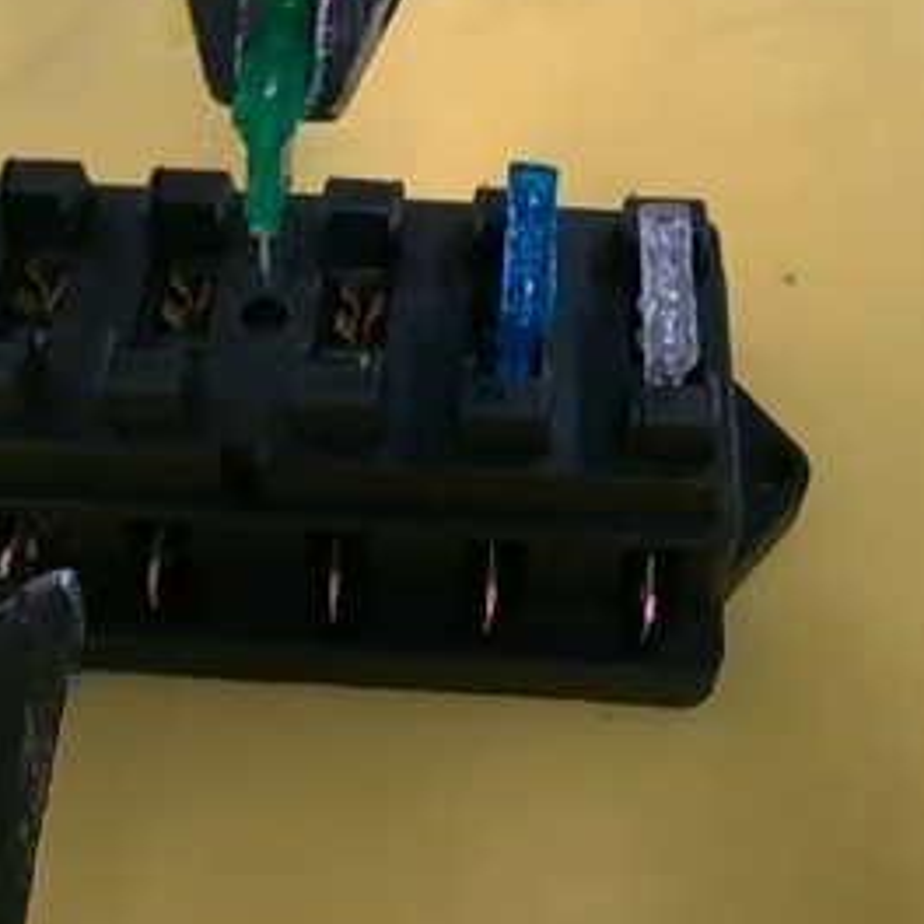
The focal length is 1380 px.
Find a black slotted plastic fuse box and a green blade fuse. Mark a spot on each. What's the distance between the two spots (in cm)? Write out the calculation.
Black slotted plastic fuse box: pixel (47, 369), depth ≈ 12.0 cm
Green blade fuse: pixel (281, 57), depth ≈ 10.0 cm
Difference across the image ≈ 3.0 cm
Depth difference = 12.0 − 10.0 = 2.0 cm
Distance = √(difference across the image² + depth difference²) = √(3.0² + 2.0²) = 3.6 cm
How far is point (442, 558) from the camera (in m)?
0.12
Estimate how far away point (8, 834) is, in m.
0.08
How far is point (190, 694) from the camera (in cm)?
13.1
